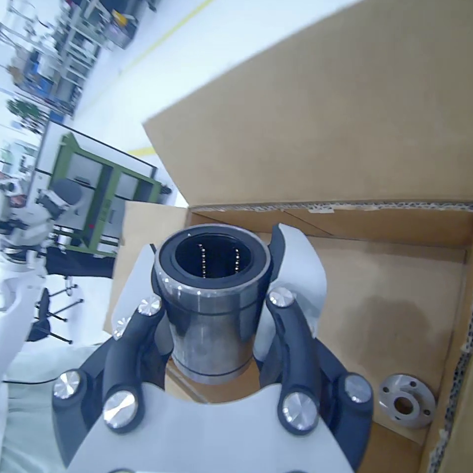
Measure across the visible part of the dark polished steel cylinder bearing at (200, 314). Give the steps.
Actual size ≈ 7.9 cm
Endpoints: (186, 375), (223, 224)
Size in the image = √((223 - 186)² + (375 - 224)²) = 155 px
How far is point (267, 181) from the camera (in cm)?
21.3
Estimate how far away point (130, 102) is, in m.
3.02
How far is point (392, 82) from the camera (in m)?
0.11
